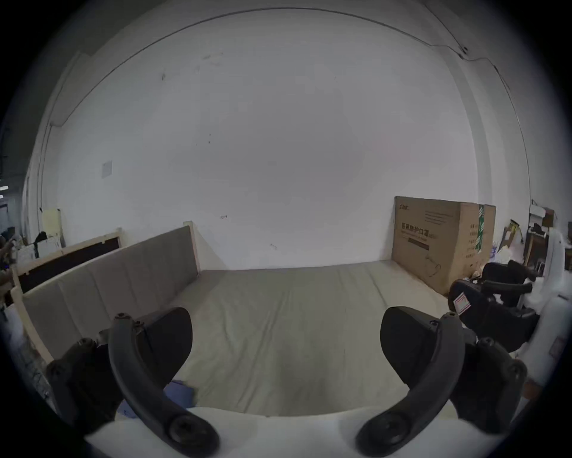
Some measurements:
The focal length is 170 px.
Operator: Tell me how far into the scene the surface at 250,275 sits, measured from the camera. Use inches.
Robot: 42.2
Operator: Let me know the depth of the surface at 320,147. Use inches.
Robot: 40.2
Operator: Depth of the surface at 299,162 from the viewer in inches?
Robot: 41.1
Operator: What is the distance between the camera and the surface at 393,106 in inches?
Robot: 36.5
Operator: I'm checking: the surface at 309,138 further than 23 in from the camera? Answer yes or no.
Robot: Yes.
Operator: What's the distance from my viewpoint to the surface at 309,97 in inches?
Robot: 37.2
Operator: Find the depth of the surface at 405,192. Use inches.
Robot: 42.4
